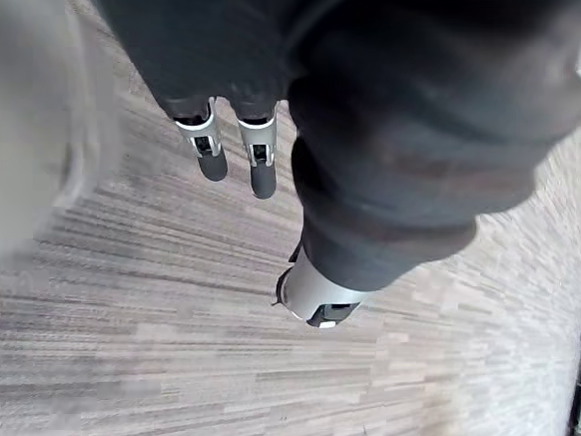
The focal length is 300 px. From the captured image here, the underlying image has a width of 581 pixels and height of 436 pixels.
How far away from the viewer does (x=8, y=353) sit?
0.48 m

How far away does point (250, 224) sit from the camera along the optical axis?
0.74 metres

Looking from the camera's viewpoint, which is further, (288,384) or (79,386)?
(288,384)

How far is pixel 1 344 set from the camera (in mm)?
477

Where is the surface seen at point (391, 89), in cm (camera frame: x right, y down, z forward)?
(1.6, -2.0, 4.7)

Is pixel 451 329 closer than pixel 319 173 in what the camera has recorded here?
No

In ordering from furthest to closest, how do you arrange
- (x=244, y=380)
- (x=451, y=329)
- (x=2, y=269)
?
(x=451, y=329) → (x=244, y=380) → (x=2, y=269)

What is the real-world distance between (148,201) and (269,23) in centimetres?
60.7

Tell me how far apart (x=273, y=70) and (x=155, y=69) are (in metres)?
0.03

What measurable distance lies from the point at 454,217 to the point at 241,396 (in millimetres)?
844

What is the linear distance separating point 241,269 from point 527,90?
0.72 metres

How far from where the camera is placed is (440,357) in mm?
1440

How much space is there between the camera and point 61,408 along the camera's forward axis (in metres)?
0.53

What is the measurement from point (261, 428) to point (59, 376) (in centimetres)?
51.5

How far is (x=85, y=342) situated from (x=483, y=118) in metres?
0.68

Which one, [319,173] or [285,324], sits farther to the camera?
[285,324]

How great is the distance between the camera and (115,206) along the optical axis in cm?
56.6

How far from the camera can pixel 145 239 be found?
23.59 inches

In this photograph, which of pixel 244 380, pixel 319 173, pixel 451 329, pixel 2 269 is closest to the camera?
pixel 319 173

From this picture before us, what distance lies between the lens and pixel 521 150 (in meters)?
0.05

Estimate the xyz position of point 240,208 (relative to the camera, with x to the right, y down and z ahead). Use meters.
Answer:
(-0.118, -0.021, 0.720)

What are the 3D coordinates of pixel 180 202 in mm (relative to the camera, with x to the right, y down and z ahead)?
(-228, -31, 635)

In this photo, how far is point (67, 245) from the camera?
524 millimetres
